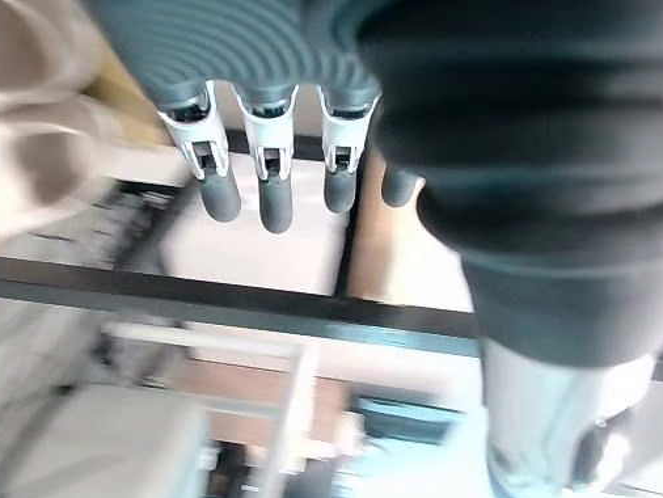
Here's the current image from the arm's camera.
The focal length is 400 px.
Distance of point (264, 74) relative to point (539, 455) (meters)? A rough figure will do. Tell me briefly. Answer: It's about 0.14 metres.
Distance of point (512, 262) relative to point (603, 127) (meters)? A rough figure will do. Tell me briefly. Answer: It's about 0.02 metres.
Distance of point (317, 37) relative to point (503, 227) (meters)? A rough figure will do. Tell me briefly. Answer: It's about 0.04 metres.
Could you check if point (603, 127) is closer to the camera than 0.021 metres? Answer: no
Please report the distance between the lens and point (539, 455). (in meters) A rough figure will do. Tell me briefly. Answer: It's 0.13 metres away.
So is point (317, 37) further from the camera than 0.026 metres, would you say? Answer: yes
